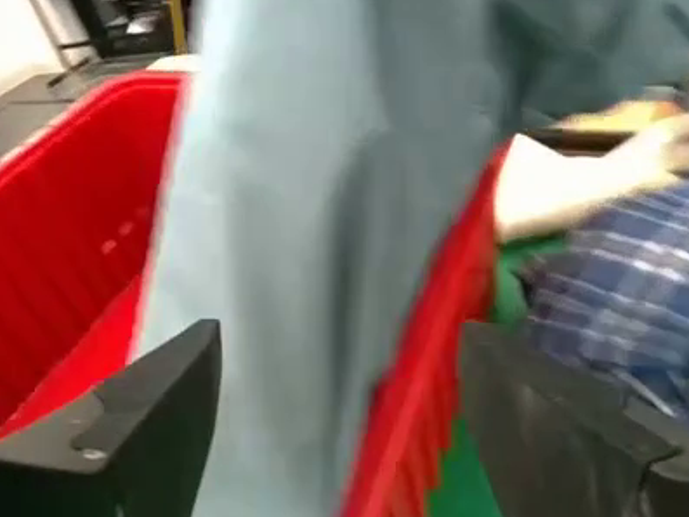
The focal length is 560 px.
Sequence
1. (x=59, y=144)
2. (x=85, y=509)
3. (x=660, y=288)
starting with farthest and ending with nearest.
(x=59, y=144) → (x=660, y=288) → (x=85, y=509)

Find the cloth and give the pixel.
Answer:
[302,195]

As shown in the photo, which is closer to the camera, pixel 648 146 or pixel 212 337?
pixel 212 337

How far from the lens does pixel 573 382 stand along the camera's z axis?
0.082m

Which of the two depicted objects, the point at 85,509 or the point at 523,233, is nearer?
the point at 85,509

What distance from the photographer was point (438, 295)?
0.277 meters

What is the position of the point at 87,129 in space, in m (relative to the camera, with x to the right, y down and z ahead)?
(-0.274, -0.138, 0.571)

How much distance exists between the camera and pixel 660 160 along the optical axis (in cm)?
60.3

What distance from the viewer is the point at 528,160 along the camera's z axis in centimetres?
64.4

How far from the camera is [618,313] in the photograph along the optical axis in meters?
0.379

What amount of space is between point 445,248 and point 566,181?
1.201ft

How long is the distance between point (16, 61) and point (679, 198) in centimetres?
416.6

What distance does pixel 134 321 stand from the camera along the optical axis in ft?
1.966

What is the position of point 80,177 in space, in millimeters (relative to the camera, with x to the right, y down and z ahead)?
(-281, -86, 570)

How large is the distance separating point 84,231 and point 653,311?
520 millimetres

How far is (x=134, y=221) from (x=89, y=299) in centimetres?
10.5

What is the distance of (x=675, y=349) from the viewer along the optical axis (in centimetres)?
35.8

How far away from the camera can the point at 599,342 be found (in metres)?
0.387
